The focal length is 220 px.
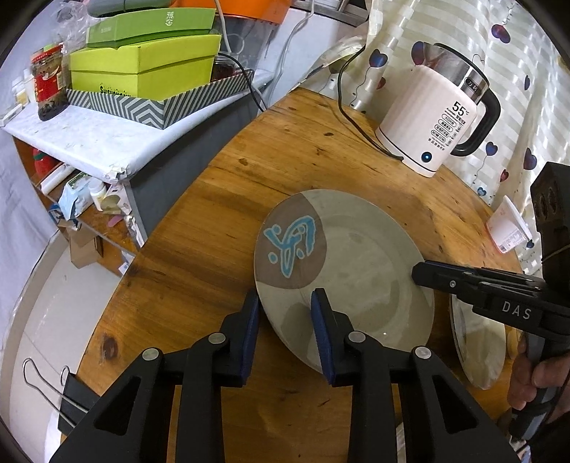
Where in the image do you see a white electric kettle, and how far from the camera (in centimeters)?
(433, 120), 26.2 centimeters

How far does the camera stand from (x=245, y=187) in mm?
186

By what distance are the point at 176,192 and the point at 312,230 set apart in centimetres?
25.3

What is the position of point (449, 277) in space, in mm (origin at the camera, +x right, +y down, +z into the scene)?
(119, 32, 126)

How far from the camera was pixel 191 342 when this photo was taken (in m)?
0.10

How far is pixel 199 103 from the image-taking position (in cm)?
24.1

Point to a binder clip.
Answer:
(68, 394)

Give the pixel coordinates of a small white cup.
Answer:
(509, 228)

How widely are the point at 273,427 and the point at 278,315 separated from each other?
68 millimetres

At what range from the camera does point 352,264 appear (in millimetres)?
162

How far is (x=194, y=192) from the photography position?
16.6 centimetres

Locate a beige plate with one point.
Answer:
[358, 271]

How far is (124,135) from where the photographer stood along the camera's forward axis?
186mm

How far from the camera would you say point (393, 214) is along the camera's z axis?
22.8 cm

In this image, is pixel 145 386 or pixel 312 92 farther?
pixel 312 92

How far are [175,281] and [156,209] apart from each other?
0.688 ft

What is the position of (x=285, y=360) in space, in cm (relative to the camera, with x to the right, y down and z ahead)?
(0.0, 7.5, 11.4)

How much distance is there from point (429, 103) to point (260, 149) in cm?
28.1

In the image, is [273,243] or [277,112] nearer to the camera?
[273,243]

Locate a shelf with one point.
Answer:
(79, 138)

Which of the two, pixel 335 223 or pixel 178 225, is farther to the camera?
pixel 335 223

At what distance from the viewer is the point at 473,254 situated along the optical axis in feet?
0.83

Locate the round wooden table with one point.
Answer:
[220, 199]
